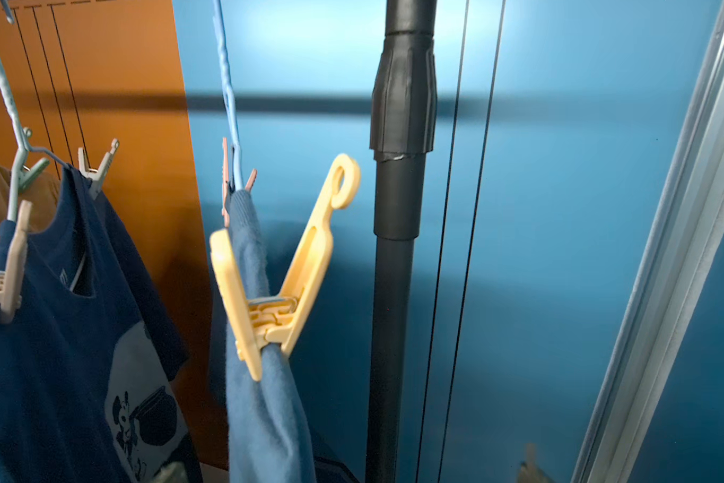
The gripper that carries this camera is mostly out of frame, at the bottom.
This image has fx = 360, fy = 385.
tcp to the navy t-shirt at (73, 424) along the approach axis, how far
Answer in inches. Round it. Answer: Still 4 in.
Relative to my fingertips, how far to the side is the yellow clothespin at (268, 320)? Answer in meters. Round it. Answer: My estimate is 0.03 m to the left.
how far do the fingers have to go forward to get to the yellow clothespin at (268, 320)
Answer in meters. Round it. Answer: Around 0.03 m forward.
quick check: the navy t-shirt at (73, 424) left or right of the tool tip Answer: Left!
